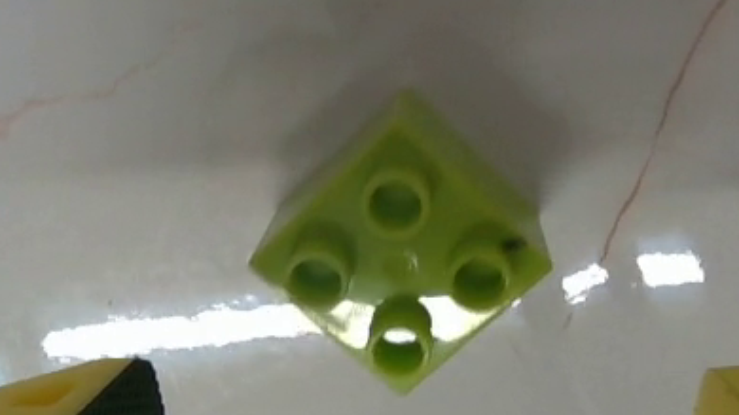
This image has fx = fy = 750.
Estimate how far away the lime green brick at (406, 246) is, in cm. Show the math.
True span ~ 3.4 cm
Edges: (324, 330), (488, 165)
Span in the image = sqrt((488 - 324)**2 + (330 - 165)**2) = 233 px
Depth = focal length * true span / span in the image = 750 * 3.4 / 233 = 10.9 cm
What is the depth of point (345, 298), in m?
0.107
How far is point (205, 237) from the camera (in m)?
0.127
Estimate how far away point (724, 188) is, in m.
0.120
